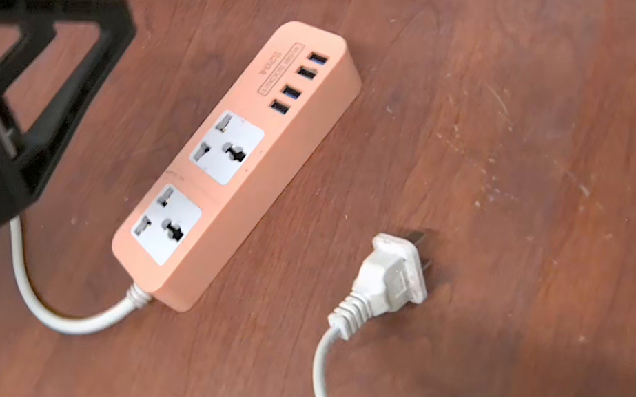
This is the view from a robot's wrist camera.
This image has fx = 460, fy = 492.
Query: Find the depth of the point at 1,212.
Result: around 5.3 inches
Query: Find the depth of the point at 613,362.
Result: around 7.2 inches
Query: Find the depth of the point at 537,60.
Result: around 9.7 inches
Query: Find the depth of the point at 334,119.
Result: around 10.4 inches
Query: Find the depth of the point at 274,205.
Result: around 10.0 inches
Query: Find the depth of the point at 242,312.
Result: around 9.2 inches
